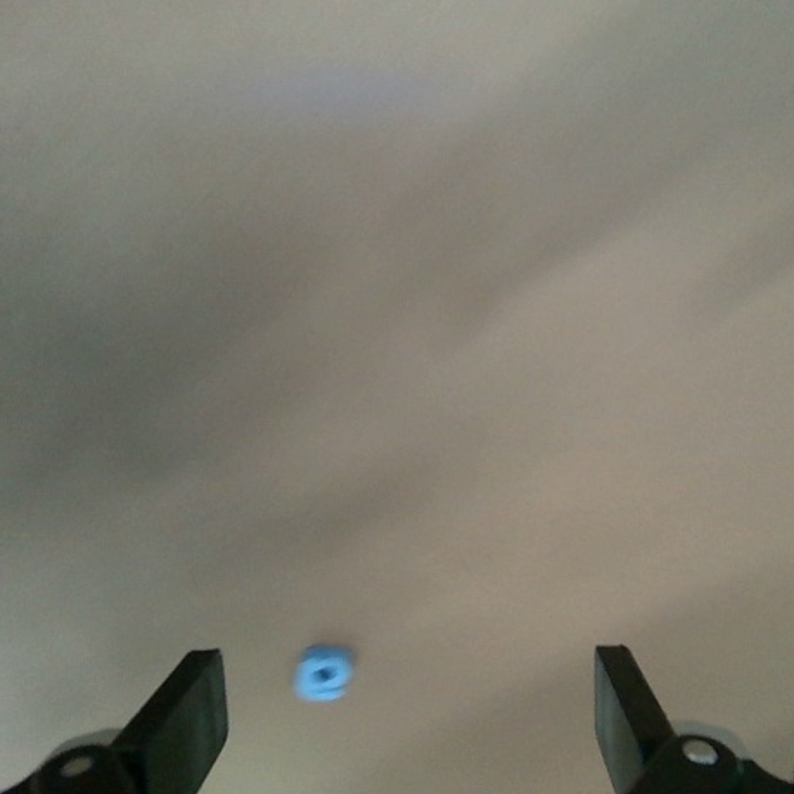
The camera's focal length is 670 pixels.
How wide do my fingers need to spread to hold the small blue letter in cm? Number only.
2.7
Guess how far the small blue letter is from the lens. (in cm) Number only.
33.9
